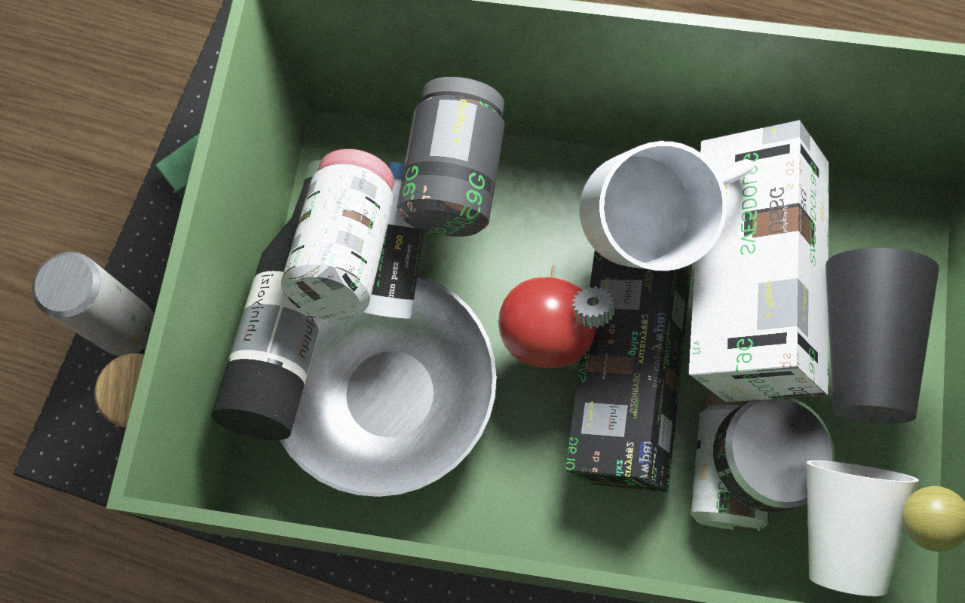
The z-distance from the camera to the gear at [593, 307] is 0.776 m.
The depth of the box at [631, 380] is 0.816 m.
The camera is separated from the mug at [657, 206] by 0.822 m.
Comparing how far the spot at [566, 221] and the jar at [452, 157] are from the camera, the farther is the spot at [566, 221].
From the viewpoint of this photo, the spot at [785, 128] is 0.788 m away.
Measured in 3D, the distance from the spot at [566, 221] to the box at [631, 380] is 0.184 m.
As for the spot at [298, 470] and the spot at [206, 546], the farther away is the spot at [206, 546].
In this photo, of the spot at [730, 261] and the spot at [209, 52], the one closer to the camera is the spot at [730, 261].
